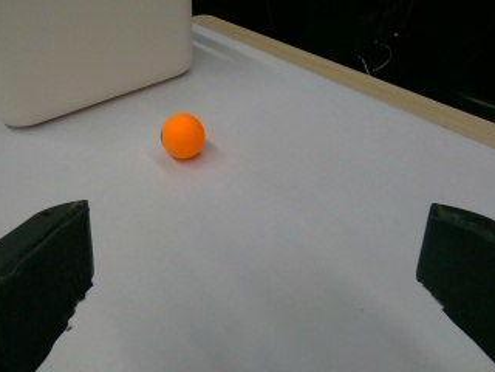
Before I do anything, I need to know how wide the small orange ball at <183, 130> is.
1.5 inches
